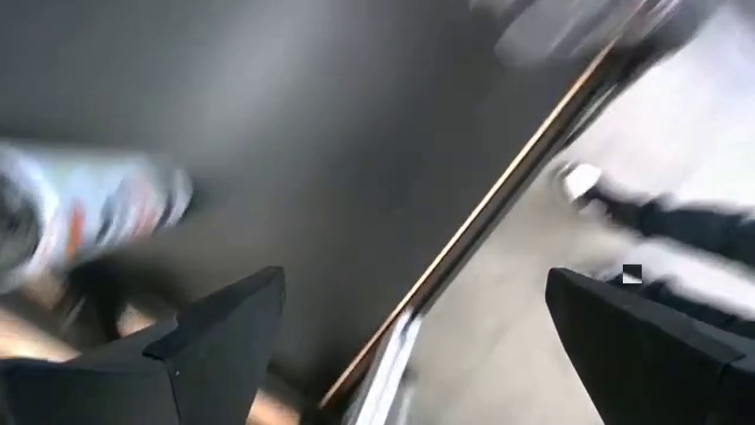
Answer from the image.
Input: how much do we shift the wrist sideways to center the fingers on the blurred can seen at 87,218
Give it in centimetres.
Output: left 15.4
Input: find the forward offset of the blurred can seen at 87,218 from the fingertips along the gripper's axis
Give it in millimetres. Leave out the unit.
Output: 77
